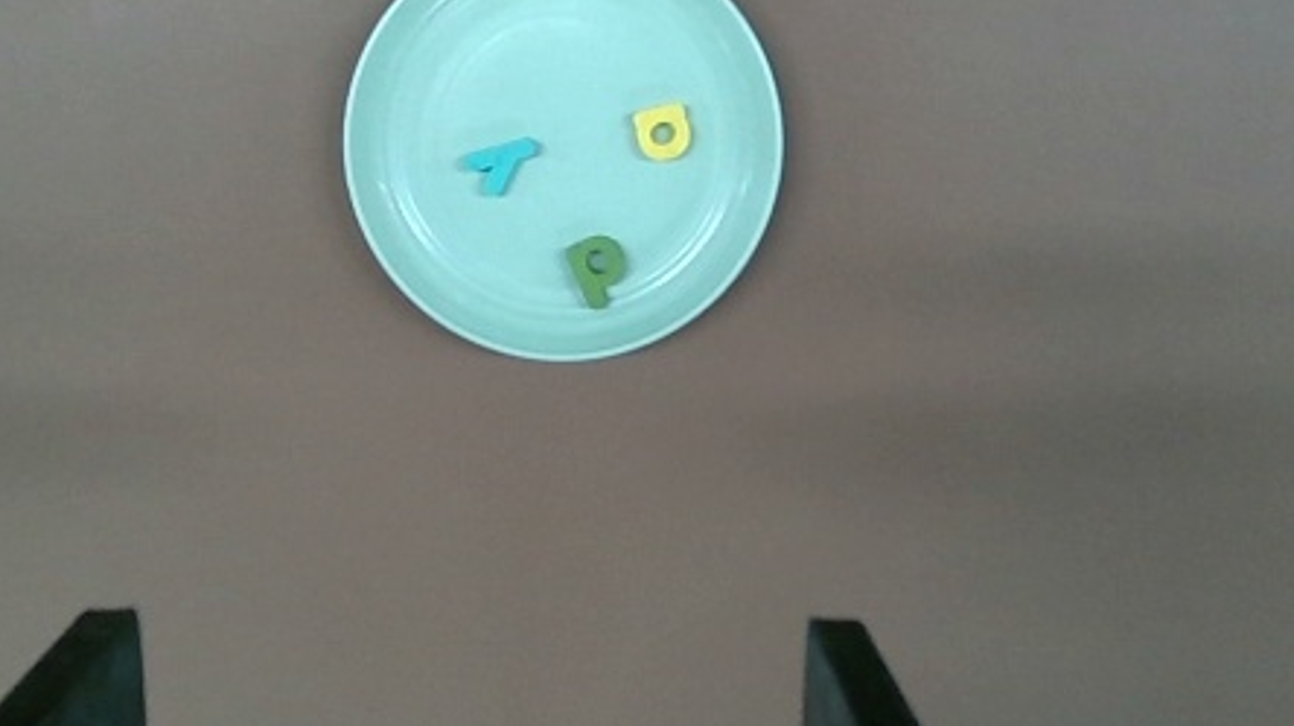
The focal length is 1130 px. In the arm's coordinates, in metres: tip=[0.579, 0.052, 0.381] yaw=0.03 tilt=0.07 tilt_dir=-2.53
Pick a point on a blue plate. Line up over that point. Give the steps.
Blue plate: pixel (555, 225)
Spot straight below the gripper: (573, 235)
Offset right in the image ≈ -0.008 m
Offset up in the image ≈ 0.004 m
Image right, in the arm's axes = (cos(yaw), sin(yaw)) = (cos(0.03), sin(0.03)) = (1.000, 0.030)
Image up, in the arm's axes = (-sin(yaw), cos(yaw)) = (-0.030, 1.000)
Move = offset right * image right + offset up * image up = -0.008 * (1.000, 0.030) + 0.004 * (-0.030, 1.000) = (-0.008, 0.004) m
Target = tip + move = (0.579, 0.052) + (-0.008, 0.004) = (0.571, 0.056) m
Length of the move = sqrt((-0.008)^2 + 0.004^2) = 0.009 m
Already lined up (within 0.02 m)? 0.009 < 0.02, so yes
